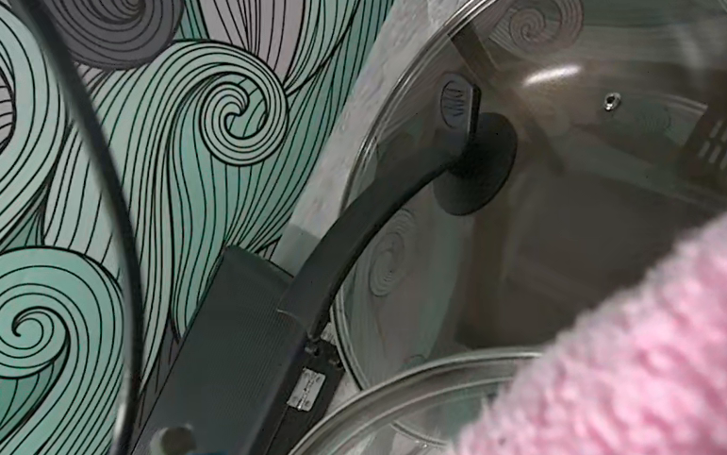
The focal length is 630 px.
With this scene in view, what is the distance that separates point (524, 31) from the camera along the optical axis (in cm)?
47.1

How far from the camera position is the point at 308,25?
78.4 cm

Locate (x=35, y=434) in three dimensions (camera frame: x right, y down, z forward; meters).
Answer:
(-0.348, 0.210, 0.712)

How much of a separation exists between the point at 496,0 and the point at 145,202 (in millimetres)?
437

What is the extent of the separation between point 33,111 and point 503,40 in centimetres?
45.6

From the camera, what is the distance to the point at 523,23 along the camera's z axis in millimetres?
468

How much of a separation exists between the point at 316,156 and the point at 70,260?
298mm

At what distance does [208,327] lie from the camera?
2.108 ft

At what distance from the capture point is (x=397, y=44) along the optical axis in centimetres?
72.3

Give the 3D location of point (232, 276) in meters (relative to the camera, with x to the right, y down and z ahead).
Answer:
(-0.125, 0.047, 0.647)

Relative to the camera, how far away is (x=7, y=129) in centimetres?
65.2

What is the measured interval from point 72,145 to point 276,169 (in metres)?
0.220

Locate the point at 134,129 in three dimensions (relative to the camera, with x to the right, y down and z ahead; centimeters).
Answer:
(-23.5, -9.2, 70.9)

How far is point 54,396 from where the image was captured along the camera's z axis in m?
0.714

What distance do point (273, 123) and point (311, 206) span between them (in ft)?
0.390

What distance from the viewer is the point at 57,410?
720 millimetres

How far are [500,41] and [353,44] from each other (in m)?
0.357

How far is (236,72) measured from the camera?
75.2 centimetres
